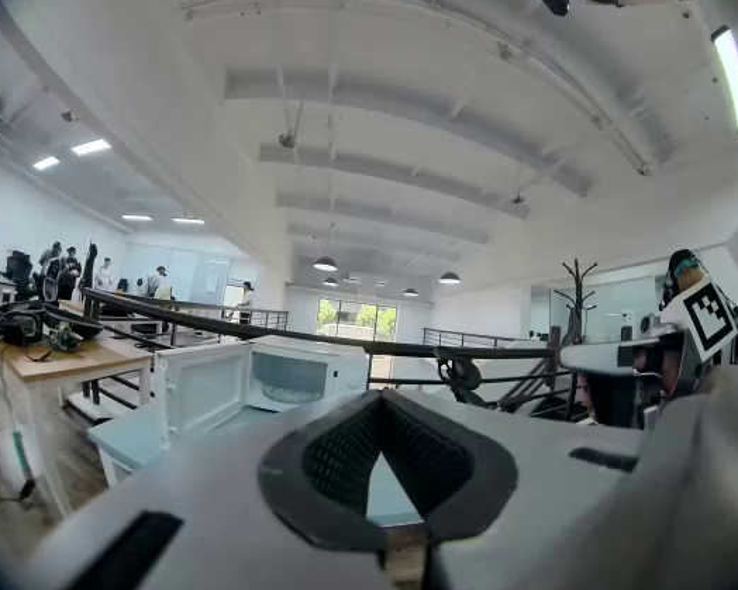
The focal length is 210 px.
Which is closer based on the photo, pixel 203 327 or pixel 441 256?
pixel 203 327

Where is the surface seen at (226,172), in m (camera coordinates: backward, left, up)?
(-2.517, 2.104, 1.771)

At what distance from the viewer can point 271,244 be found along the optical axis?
4.799m

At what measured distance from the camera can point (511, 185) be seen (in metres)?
3.199

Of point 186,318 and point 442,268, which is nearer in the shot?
point 186,318

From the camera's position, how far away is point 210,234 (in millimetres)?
4520

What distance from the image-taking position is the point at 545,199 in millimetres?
3221

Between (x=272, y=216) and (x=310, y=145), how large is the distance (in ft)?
6.564

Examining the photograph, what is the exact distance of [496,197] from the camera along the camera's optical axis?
375.9cm

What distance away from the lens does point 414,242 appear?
5888 millimetres

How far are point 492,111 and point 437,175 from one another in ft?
5.300

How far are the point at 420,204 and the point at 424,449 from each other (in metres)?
4.874

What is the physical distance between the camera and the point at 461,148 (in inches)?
106.07

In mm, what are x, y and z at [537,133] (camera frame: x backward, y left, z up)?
(-1962, -2272, 2183)

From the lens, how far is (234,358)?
622 millimetres

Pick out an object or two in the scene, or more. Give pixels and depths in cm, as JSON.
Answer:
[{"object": "microwave", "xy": [303, 372], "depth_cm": 95.2}]

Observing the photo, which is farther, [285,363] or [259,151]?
[259,151]

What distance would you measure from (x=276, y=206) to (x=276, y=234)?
0.726 meters
